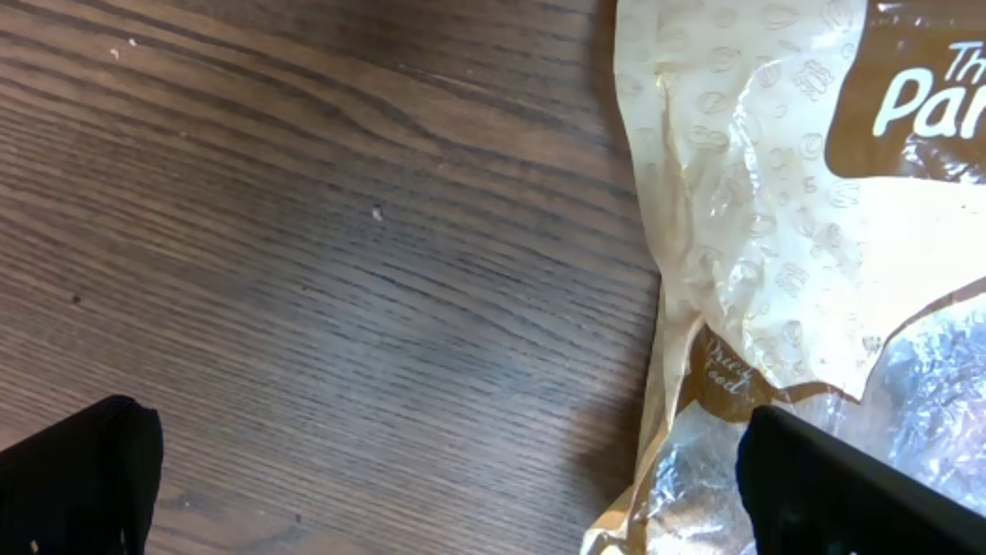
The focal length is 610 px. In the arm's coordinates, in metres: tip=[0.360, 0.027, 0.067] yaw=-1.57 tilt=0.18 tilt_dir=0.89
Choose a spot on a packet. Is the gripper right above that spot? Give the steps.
Packet: at (829, 12)
Spot straight below the gripper: (476, 251)
Gap right in the picture: about 0.065 m
Gap up in the picture: about 0.063 m
Picture right, in the arm's axes = (cos(yaw), sin(yaw)) = (cos(-1.57), sin(-1.57)) = (0.001, -1.000)
Picture up, in the arm's axes = (-sin(yaw), cos(yaw)) = (1.000, 0.001)
Move = gap right * picture right + gap up * picture up = 0.065 * (0.001, -1.000) + 0.063 * (1.000, 0.001) = (0.063, -0.065) m
New position = tip + move = (0.360, 0.027) + (0.063, -0.065) = (0.423, -0.038) m
Distance to move = sqrt(0.063^2 + (-0.065)^2) = 0.091 m
Lined up (within 0.02 m)? 0.091 >= 0.02, so no
